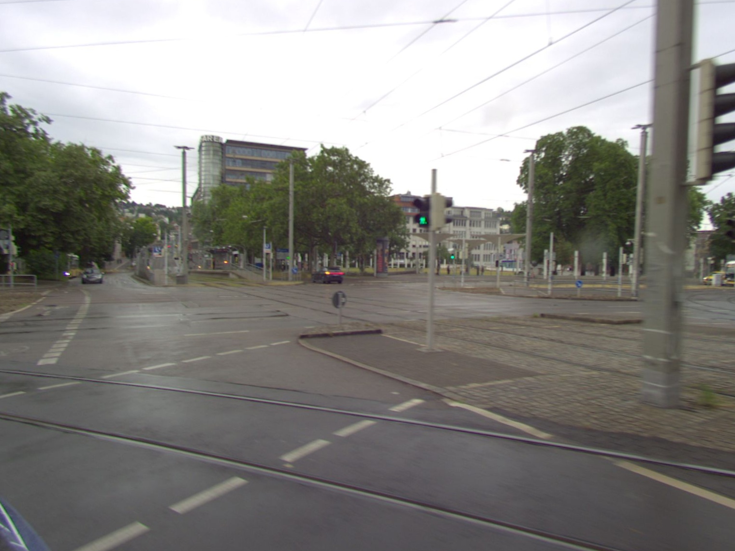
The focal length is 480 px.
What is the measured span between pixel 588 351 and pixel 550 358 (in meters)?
1.10

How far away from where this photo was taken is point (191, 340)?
10991 mm

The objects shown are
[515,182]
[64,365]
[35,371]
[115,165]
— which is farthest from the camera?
[515,182]

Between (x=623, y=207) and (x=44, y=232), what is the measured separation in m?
69.8

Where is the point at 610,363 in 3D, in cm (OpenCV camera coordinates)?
(378, 132, 734)

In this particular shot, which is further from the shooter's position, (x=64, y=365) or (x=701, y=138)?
(x=64, y=365)

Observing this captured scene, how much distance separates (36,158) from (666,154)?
5037 cm

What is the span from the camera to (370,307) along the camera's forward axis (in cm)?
2001

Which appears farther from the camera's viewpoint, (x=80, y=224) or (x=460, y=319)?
(x=80, y=224)

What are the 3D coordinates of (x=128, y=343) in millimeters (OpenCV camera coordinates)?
(-5146, 1431, 10668)

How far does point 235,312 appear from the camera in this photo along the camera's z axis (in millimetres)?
18091

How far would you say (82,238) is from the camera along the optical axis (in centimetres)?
4318

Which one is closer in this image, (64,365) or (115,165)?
(64,365)

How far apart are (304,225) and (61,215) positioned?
860 inches

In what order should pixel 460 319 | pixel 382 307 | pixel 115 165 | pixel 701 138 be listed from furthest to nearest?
1. pixel 115 165
2. pixel 382 307
3. pixel 460 319
4. pixel 701 138

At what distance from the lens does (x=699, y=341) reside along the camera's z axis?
9577 millimetres

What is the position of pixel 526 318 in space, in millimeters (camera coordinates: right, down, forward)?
(5052, 1340, 15107)

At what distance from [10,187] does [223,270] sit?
3484cm

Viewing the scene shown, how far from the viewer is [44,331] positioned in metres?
12.8

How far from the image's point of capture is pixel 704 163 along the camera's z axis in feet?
14.7

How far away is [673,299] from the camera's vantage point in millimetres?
4644

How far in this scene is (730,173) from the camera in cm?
417

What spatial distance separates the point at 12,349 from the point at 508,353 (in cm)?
977
